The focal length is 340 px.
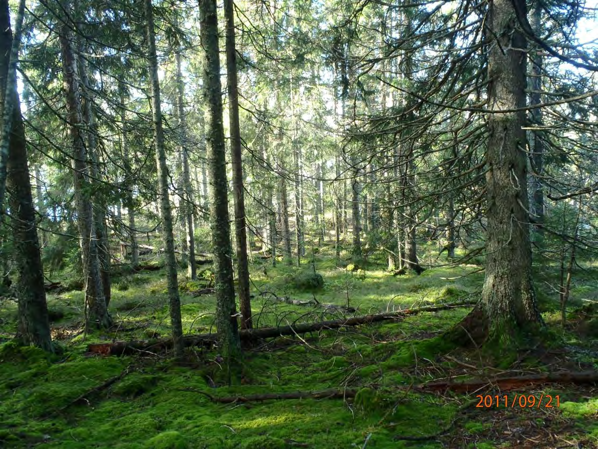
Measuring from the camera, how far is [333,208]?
2638cm

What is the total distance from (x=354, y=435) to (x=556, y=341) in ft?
11.3

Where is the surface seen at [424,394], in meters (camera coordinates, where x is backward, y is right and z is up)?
(-4.42, 1.62, -2.18)

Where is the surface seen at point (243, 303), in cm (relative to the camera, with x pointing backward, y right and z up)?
(-780, -126, -178)

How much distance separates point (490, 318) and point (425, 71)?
6580mm

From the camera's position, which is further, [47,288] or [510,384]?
[47,288]

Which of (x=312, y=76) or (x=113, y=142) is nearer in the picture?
(x=113, y=142)

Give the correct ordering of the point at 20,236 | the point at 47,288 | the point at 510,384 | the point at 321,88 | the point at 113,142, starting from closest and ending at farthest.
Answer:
the point at 510,384 < the point at 20,236 < the point at 113,142 < the point at 47,288 < the point at 321,88

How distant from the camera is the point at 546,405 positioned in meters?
3.87

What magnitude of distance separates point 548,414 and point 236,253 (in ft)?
22.3

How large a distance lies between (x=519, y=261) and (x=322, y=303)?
7747 mm

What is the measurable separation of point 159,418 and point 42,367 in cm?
319

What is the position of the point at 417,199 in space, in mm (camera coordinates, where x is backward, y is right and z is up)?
(-5504, 1895, 407)

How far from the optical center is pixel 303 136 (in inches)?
773

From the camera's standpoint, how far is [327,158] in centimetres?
2067

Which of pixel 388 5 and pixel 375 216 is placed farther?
pixel 375 216

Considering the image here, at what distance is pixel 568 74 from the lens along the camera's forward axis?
24.7 feet

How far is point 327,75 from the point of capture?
1695 centimetres

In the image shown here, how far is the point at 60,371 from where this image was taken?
5.87m

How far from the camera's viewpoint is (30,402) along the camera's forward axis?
15.8ft

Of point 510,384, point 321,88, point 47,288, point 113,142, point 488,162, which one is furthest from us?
point 321,88

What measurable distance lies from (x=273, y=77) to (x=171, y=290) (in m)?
12.2

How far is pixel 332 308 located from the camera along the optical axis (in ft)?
33.5
